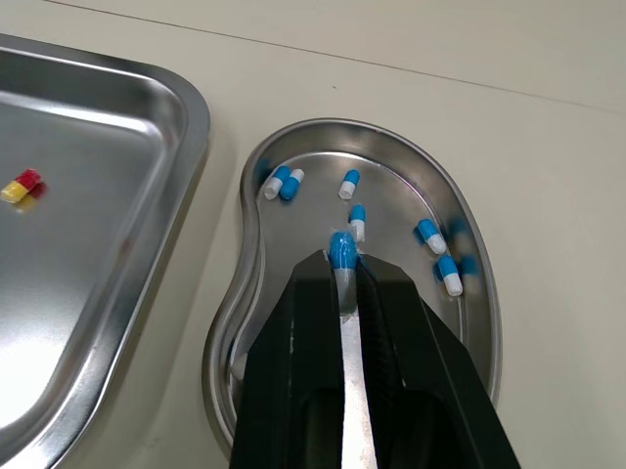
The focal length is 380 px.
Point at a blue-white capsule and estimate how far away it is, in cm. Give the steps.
Position in the image: (426, 229)
Endpoints: (420, 220), (444, 251)
Span in pixels = sqrt((444 - 420)^2 + (251 - 220)^2) = 39 px
Real span: about 2.1 cm
Distance = focal length * real span / span in pixels = 380 * 2.1 / 39 = 20.5 cm
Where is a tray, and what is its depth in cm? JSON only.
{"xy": [111, 129], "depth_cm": 22.4}
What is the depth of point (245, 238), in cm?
16.8
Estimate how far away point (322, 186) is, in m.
0.216
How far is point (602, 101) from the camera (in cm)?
30.6
